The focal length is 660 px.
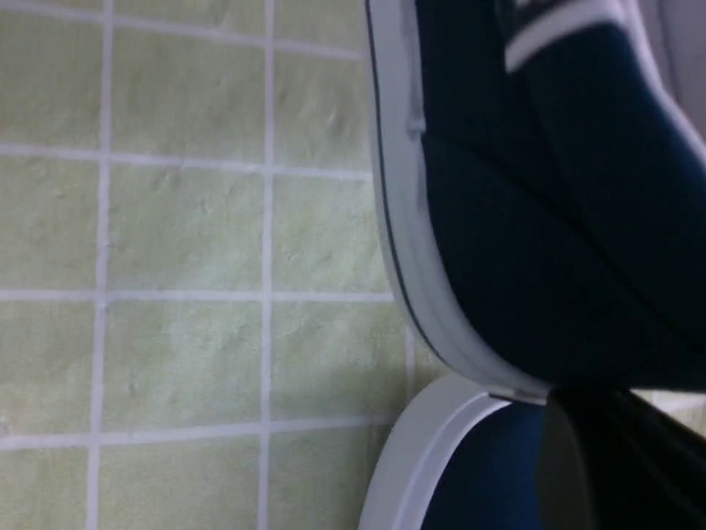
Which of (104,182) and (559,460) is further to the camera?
(104,182)

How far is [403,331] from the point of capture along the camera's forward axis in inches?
8.63

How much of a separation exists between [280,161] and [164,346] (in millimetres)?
67

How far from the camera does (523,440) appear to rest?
206mm

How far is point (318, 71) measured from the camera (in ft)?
0.710

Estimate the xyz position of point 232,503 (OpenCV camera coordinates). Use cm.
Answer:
(-3.5, 7.0, 19.3)

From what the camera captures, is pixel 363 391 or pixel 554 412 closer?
pixel 554 412

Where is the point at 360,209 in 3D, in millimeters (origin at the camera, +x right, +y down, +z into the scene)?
(3, -18, 217)

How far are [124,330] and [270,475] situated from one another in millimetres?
61

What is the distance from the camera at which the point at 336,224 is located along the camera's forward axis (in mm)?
214

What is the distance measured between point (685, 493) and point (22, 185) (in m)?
0.171

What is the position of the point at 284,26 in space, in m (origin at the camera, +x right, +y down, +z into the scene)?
(-0.022, -0.076, 0.214)

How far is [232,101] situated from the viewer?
8.06 inches

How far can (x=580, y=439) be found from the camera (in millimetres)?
97

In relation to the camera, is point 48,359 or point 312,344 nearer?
point 48,359

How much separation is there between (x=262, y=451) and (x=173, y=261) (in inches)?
2.47

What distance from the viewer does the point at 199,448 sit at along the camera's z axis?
19.1cm

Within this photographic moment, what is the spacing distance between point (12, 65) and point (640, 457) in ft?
0.592

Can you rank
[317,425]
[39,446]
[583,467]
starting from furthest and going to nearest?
[317,425] > [39,446] > [583,467]

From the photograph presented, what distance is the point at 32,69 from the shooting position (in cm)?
18.4

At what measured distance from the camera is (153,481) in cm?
18.5

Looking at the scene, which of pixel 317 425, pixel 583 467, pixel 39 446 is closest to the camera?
pixel 583 467

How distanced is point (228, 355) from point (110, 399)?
0.035m
